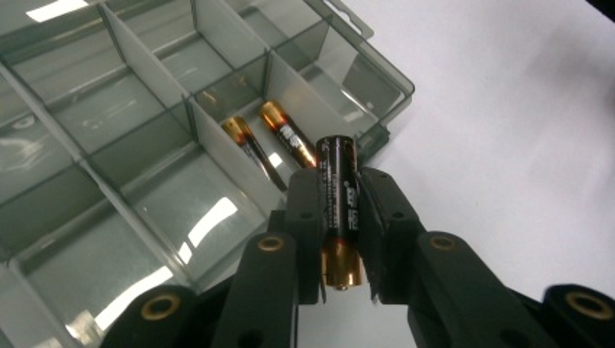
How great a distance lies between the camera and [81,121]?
6.40 inches

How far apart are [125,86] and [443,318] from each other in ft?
0.620

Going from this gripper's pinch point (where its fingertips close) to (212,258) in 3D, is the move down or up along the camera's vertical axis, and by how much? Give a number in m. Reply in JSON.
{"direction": "down", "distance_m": 0.034}

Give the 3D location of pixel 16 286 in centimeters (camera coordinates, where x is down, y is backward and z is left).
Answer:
(4.7, -13.2, 12.2)

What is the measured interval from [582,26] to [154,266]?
42.5cm

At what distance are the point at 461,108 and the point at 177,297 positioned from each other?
232mm

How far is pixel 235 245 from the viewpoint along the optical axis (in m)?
0.158

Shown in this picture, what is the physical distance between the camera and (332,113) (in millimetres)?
153

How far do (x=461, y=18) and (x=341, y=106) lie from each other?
15.8 cm

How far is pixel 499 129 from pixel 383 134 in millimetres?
125

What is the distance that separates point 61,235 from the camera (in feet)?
0.461

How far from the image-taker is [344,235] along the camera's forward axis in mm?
90

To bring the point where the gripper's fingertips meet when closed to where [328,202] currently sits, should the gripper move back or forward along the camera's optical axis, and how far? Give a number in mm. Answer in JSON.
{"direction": "back", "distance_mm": 21}

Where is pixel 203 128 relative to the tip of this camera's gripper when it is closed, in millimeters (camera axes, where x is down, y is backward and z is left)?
(-29, -35, 59)

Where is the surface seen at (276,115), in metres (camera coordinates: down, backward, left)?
(-0.033, -0.175, 0.017)

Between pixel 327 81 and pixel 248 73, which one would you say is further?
pixel 327 81

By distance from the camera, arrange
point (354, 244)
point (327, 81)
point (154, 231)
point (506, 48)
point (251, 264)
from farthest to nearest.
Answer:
point (506, 48), point (327, 81), point (154, 231), point (354, 244), point (251, 264)

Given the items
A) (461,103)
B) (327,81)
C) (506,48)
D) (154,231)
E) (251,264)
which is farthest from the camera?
(506,48)

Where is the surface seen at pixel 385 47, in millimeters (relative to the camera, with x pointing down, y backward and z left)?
(-96, -236, -58)

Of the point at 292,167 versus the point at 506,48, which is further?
the point at 506,48

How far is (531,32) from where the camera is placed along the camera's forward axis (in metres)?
0.287

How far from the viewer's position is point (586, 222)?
0.219m

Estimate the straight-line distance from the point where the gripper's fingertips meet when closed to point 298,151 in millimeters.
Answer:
65

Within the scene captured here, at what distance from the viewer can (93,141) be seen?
161mm

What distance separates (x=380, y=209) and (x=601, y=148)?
28.0cm

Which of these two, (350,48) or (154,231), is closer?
(154,231)

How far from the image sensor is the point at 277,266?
2.48 inches
